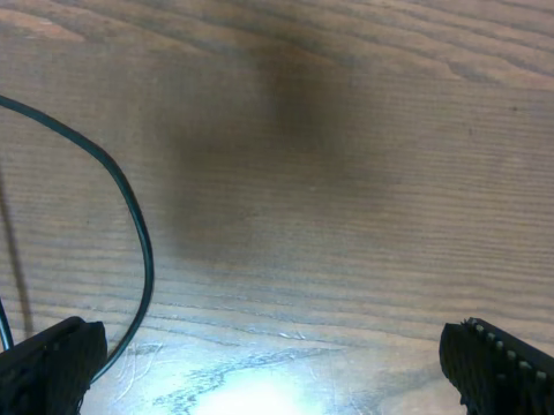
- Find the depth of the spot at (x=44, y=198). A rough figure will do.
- About 22 centimetres.
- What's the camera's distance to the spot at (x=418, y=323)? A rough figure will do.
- The camera is 24 centimetres from the spot at (x=418, y=323).
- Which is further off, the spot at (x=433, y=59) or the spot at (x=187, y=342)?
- The spot at (x=433, y=59) is farther.
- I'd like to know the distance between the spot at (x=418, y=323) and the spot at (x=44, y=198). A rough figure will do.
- Roughly 24 centimetres in a straight line.
